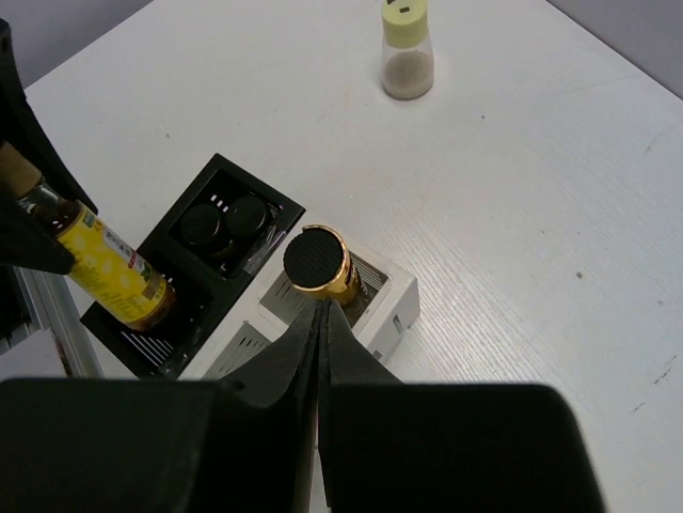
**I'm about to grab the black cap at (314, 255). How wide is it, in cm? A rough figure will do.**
4

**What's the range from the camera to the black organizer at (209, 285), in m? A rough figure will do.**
0.34

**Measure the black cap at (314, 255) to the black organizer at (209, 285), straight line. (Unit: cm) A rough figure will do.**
12

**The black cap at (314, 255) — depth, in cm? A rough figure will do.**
26

